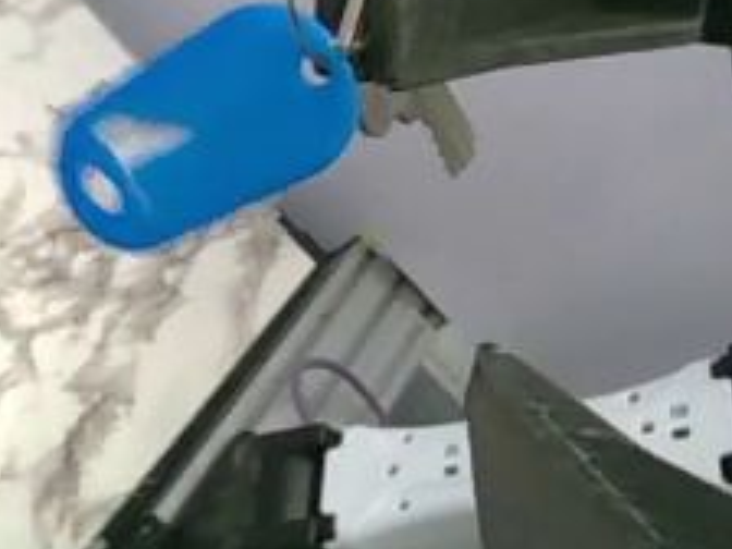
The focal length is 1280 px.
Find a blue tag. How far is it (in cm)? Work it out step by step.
Location: (246, 109)
Edge pixels: (167, 51), (245, 206)
Size in pixels = sqrt((245 - 167)**2 + (206 - 51)**2) = 174 px
Real size ~ 2.1 cm
Distance = focal length * real size / size in pixels = 1280 * 2.1 / 174 = 15.4 cm
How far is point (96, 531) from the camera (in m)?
0.71
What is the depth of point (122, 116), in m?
0.16
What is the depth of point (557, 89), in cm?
81.1
